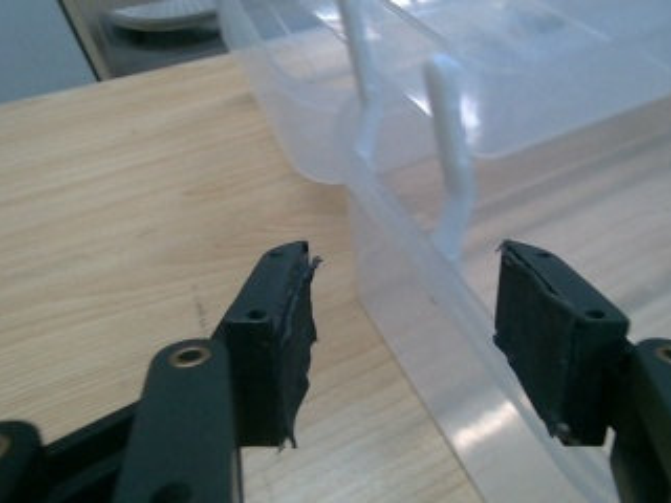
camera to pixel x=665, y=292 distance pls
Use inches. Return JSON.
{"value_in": 9.6}
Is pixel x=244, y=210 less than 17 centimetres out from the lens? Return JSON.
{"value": false}
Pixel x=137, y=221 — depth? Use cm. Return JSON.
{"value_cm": 30.0}
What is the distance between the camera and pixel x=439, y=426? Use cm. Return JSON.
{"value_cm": 20.4}
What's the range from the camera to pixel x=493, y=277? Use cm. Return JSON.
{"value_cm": 25.6}
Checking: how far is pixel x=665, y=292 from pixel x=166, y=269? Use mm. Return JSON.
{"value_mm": 285}
